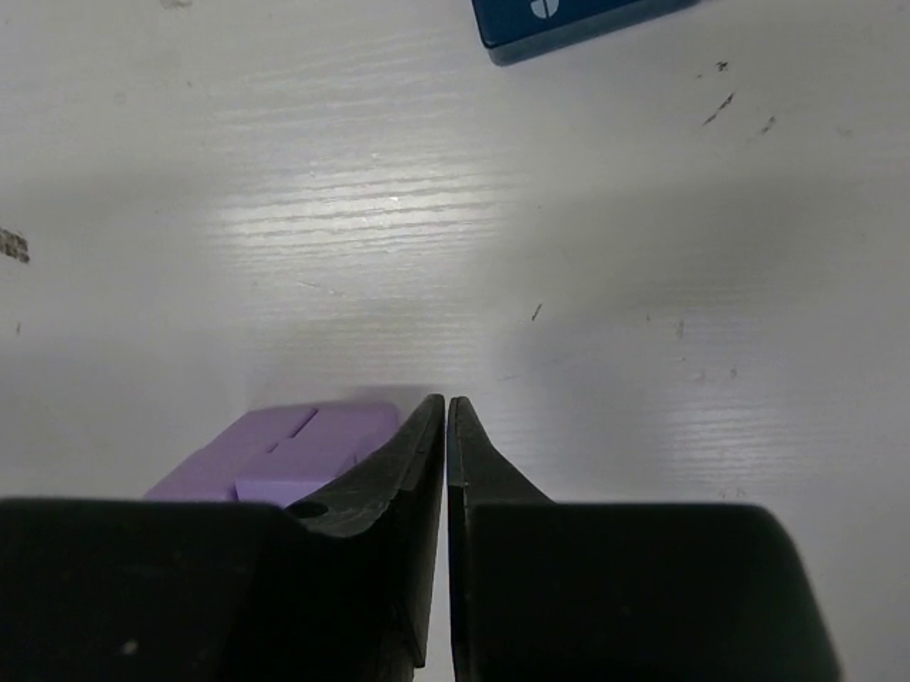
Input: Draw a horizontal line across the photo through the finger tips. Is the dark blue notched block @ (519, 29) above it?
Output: Yes
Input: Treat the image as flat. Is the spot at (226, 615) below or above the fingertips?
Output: Below
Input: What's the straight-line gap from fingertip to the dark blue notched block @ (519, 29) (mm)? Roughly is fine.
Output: 98 millimeters
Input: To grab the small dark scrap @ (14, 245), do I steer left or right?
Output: Left
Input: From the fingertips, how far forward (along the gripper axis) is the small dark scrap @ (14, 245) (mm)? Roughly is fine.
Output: 77 millimeters
